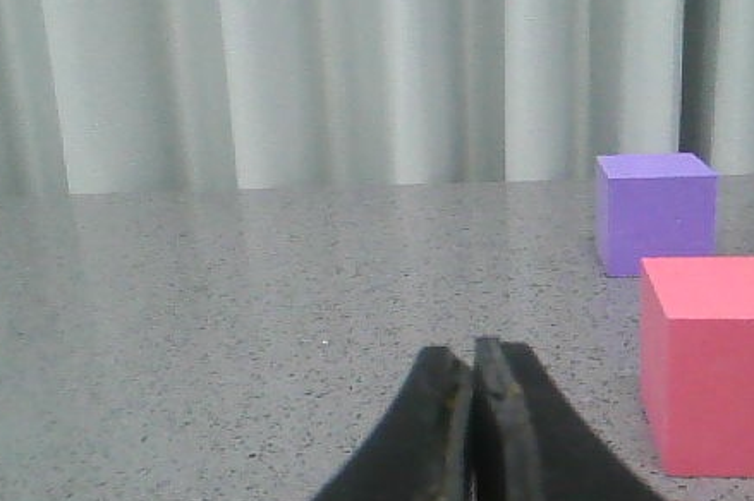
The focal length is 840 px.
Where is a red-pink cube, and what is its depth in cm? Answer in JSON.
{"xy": [746, 337], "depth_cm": 28.1}
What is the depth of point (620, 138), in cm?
72.8
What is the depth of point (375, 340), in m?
0.417
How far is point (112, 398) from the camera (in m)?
0.369
